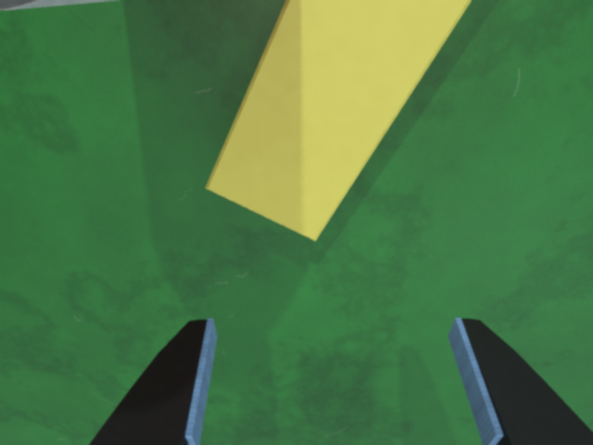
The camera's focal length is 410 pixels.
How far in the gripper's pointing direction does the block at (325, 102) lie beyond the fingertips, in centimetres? About 5.8 centimetres along the axis.
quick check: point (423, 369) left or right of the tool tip Looks like right.
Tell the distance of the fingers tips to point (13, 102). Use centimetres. It measures 16.3 centimetres.
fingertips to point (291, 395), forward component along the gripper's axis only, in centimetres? 5.4 centimetres.
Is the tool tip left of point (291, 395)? nope
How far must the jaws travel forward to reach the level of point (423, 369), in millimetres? Roughly 53 millimetres ahead of the tips.
